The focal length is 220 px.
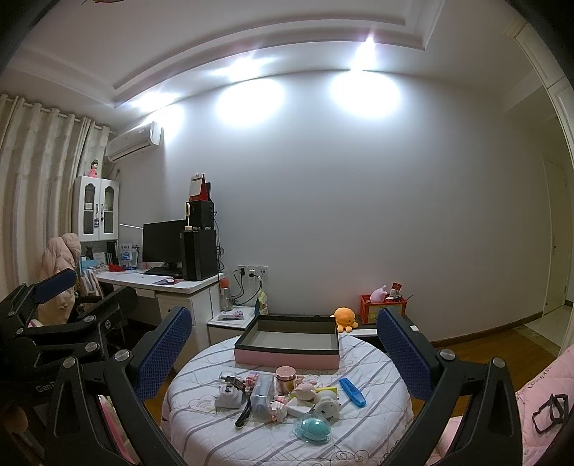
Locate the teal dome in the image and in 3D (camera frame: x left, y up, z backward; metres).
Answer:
[313,429], at (-0.052, -0.308, -0.273)

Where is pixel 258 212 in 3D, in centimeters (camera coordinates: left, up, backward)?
(19.1, 26.4, -173.5)

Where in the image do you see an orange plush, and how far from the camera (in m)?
(344,317), 1.361 m

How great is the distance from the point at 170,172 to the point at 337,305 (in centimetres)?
195.2

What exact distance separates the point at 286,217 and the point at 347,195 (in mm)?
500

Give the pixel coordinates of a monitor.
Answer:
(163,246)

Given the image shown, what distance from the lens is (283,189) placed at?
5.543ft

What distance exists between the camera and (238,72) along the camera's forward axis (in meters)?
1.585

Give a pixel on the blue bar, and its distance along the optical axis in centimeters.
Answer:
(352, 391), 37.9 centimeters

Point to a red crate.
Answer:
[383, 307]

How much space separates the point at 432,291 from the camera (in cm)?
150.3

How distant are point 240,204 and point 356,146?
1.057 metres

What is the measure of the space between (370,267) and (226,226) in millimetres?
1200

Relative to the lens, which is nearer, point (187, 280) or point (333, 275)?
point (187, 280)

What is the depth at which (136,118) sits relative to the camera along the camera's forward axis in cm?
199.0

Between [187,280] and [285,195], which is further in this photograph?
[285,195]

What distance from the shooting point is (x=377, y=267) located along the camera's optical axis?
1587 millimetres

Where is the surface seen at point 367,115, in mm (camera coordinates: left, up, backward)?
(-715, 1089, -1526)

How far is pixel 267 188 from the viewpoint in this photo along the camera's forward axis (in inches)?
67.42

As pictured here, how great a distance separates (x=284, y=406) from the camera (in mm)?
338

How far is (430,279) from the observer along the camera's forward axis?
59.18 inches

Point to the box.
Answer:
[287,344]
